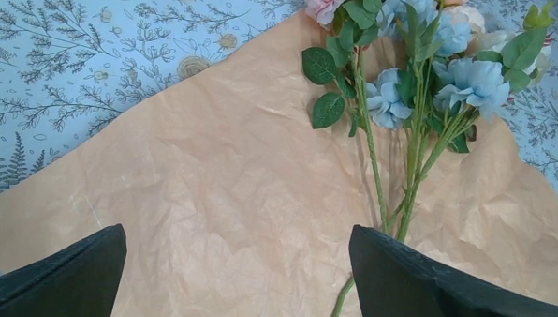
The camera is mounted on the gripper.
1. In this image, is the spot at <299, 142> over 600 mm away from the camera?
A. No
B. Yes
A
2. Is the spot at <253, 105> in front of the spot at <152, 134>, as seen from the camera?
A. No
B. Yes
A
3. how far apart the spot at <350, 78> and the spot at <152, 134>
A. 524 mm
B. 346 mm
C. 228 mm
C
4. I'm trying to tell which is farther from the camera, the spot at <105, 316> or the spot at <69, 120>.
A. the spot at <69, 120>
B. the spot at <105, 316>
A
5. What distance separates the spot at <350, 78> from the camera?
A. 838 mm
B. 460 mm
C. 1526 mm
B
